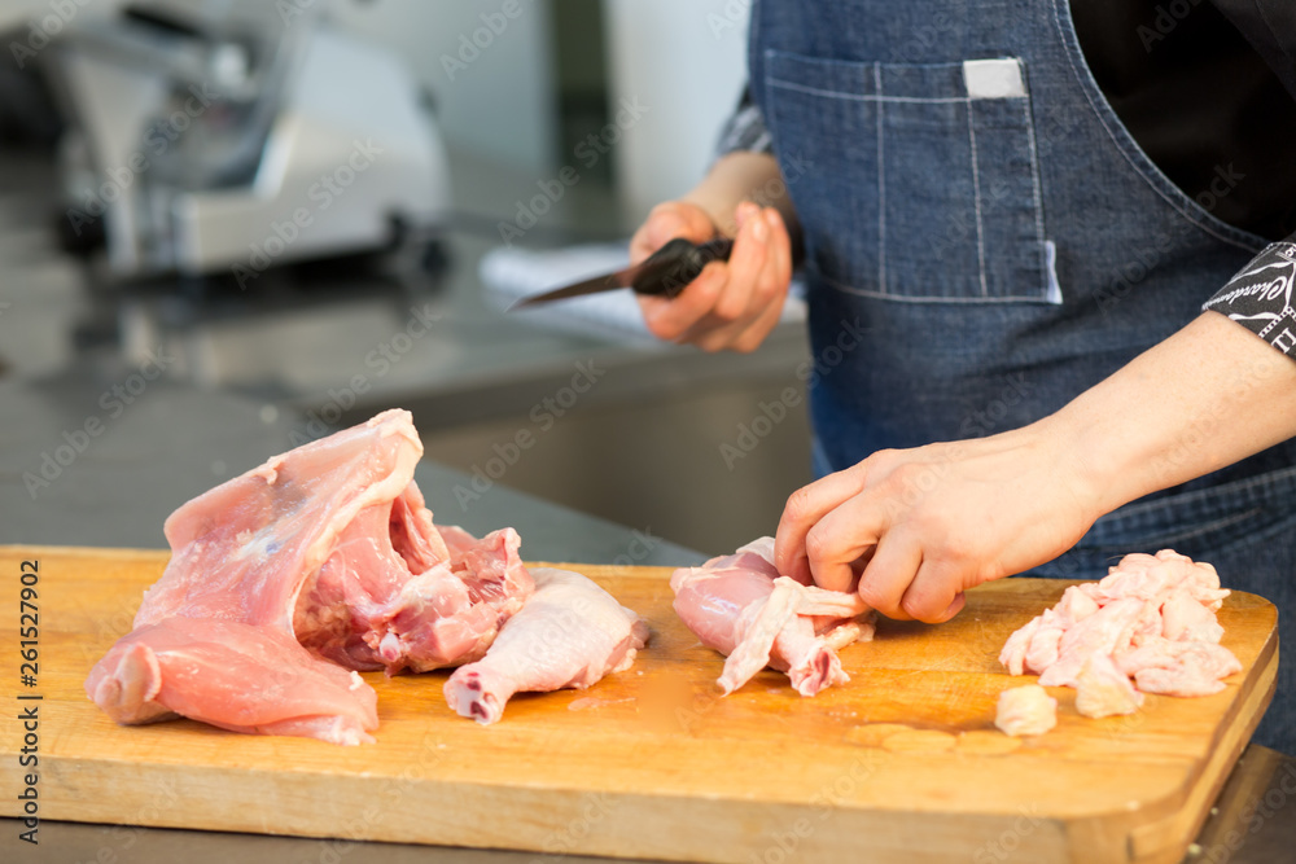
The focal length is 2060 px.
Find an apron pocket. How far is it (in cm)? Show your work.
Position in the image: (913, 178)
Edge pixels: (767, 74), (1060, 297)
Apparent size = √((1060 - 767)² + (297 - 74)²) = 368 px
Real size ≈ 21.5 cm
Depth = focal length · real size / apparent size = 2060 · 21.5 / 368 = 120.4 cm
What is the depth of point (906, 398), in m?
1.242
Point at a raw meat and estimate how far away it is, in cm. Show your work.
Position in the image: (311, 593)
Edge pixels: (86, 687), (509, 531)
Apparent size = √((509 - 86)² + (687 - 531)²) = 451 px
Real size ≈ 23.2 cm
Depth = focal length · real size / apparent size = 2060 · 23.2 / 451 = 106.0 cm
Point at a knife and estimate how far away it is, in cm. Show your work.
Position in the image: (646, 273)
Edge pixels: (506, 310), (731, 250)
Apparent size = √((731 - 506)² + (310 - 250)²) = 233 px
Real size ≈ 13.9 cm
Depth = focal length · real size / apparent size = 2060 · 13.9 / 233 = 122.9 cm
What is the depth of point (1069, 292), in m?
1.167
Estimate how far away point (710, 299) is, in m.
1.247
